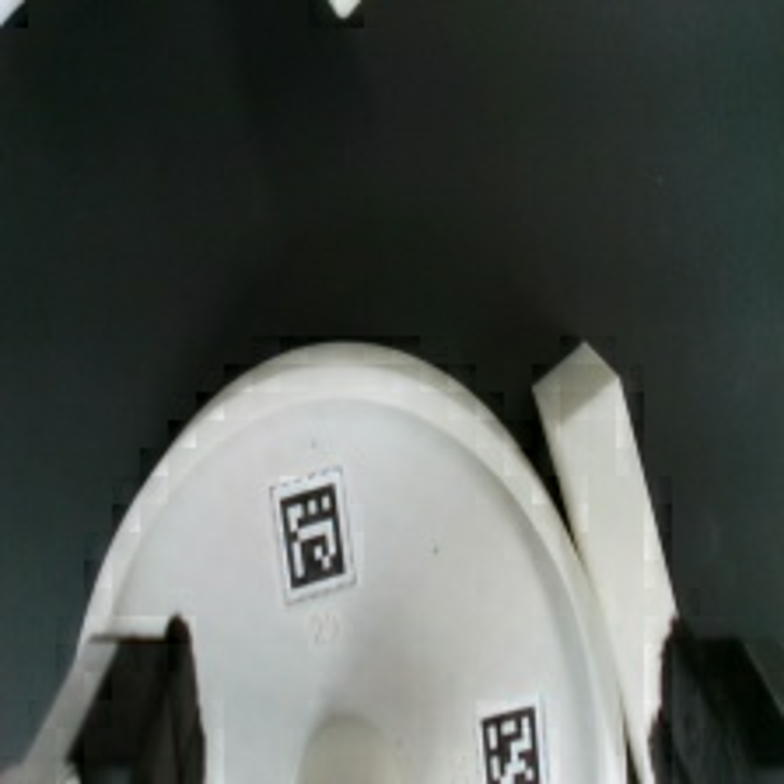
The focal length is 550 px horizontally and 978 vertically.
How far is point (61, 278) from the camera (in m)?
0.192
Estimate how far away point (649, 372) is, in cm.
19.9
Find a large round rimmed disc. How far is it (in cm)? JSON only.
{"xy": [344, 533], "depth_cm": 20.0}
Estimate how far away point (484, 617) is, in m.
0.204
